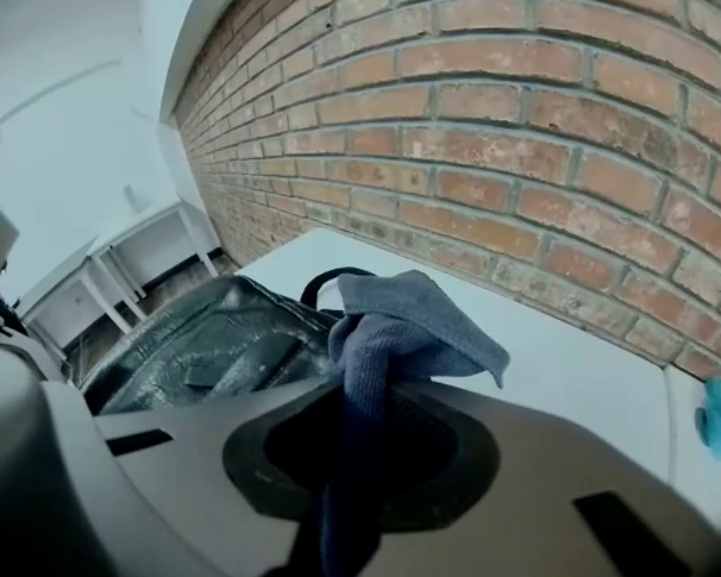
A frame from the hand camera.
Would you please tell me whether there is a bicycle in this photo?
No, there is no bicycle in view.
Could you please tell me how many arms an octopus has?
An octopus has eight arms.
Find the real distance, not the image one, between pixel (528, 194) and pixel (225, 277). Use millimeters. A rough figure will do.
375 mm
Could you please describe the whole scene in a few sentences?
A gripper at the bottom of the view is holding a blue-grey cloth above a white surface, next to a shiny dark item that looks like leather. A red brick wall runs along the right side, and white tables stand by a pale wall in the background on the left. Part of a bright teal object is visible at the right edge.
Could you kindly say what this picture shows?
It shows a close-up, wide-angle view of a gripper with a piece of fabric over a white surface in a room with a brick wall.
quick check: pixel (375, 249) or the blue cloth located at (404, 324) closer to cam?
the blue cloth located at (404, 324)
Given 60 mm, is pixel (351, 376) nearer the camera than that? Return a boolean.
false
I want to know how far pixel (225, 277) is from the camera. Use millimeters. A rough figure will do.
202 mm
